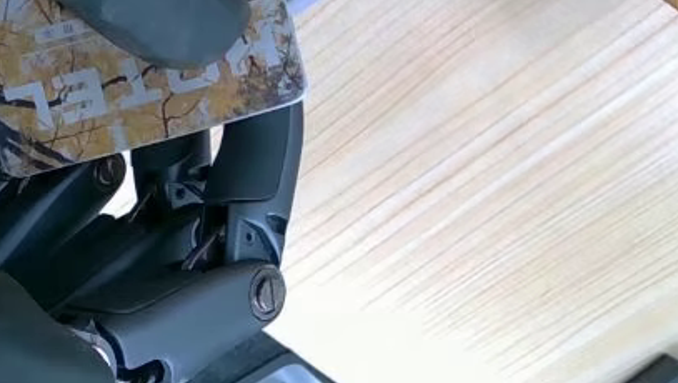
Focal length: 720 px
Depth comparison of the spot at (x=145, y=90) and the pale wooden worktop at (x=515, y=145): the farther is the pale wooden worktop at (x=515, y=145).
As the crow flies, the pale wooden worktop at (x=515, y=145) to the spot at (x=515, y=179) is 15 mm.
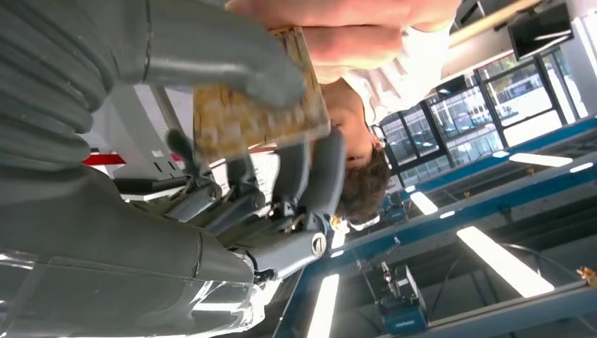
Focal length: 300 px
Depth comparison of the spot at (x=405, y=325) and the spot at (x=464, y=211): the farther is the spot at (x=464, y=211).
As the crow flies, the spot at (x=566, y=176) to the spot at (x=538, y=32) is 1918 mm.
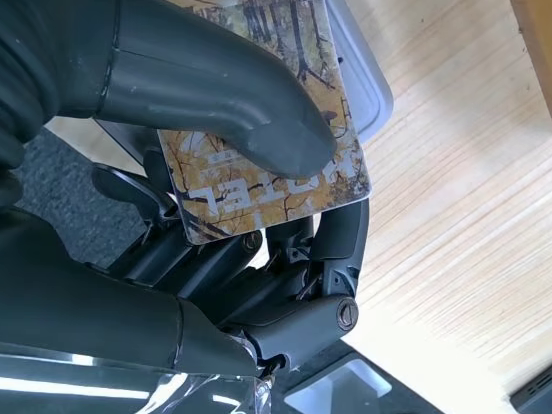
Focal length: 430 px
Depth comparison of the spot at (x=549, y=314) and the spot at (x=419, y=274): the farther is the spot at (x=549, y=314).
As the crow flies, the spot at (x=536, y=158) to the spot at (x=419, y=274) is 88 mm.
